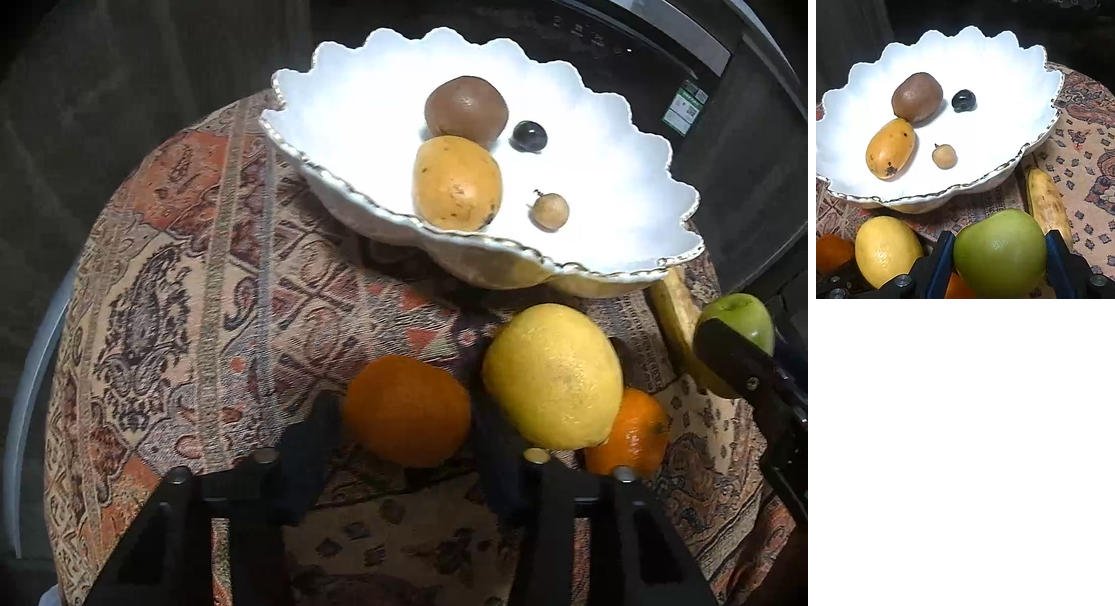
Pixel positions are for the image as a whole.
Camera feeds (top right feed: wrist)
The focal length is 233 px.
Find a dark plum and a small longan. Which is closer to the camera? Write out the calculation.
Dark plum: at (963, 100), depth ≈ 26.1 cm
Small longan: at (944, 156), depth ≈ 21.7 cm
Compare the depths: 21.7 < 26.1
Closer to the camera: small longan
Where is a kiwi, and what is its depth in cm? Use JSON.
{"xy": [917, 97], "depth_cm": 23.7}
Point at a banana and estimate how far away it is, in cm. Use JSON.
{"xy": [1047, 203], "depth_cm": 18.2}
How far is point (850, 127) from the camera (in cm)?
24.6
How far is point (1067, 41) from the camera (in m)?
0.35
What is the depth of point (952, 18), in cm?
40.2
